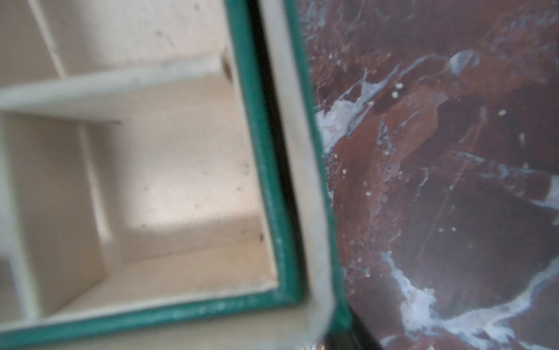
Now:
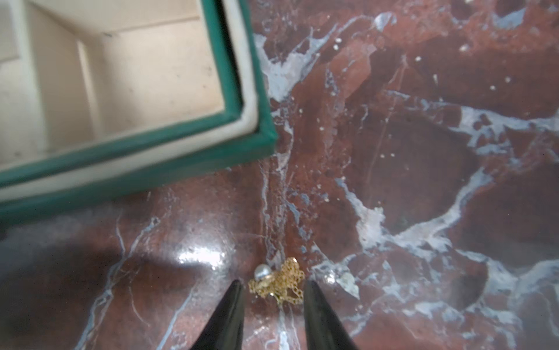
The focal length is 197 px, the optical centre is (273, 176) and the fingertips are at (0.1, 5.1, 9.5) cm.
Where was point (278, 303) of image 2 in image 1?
out of view
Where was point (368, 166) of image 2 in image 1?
[421, 241]
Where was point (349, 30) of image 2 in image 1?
[415, 73]
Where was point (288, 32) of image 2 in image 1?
[335, 74]
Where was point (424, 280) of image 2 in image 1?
out of view
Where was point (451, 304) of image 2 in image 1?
out of view
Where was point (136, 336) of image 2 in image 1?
out of view
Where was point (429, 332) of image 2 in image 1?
out of view
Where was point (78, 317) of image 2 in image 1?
out of view
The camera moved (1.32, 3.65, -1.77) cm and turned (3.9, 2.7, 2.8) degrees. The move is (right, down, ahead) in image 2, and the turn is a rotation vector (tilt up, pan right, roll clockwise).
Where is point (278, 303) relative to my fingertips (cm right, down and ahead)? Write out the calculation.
Same point in image 1: out of view, so can't triangulate
Estimated depth ≈ 11.4 cm
Right of the camera ≈ 0.3 cm
Down from the camera ≈ 6.8 cm
From the fingertips = (right, down, depth) - fingertips = (0.3, 6.8, 11.4) - (0.1, 5.1, 9.5) = (0.2, 1.7, 1.9) cm
Between the fingers? no
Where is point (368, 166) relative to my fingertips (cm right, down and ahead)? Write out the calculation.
Same point in image 1: (421, 241)
Lens distortion: small
Corrected for the turn = (421, 241) rotated by (-3.9, -2.7, -2.8) degrees = (413, 247)
Disparity in y = 247 - 166 = 81 px
Pixels from centre = 247 - 176 = 71 px
Depth = (focal length · move down - pixels from centre · move ahead) / disparity = (197 · 3.65 - 71 · (-1.77)) / 81 = (719.05 - (-125.67)) / 81 = 844.72 / 81 = 10.4 cm
Right of the camera = (x - centre x) · depth / focal length = (368 - 273) · 10.4 / 197 = 5.0 cm
Down from the camera = (y - centre y) · depth / focal length = (166 - 176) · 10.4 / 197 = -0.5 cm
From the fingertips = (right, down, depth) - fingertips = (5.0, -0.5, 10.4) - (0.1, 5.1, 9.5) = (4.9, -5.6, 0.9) cm
Between the fingers? no
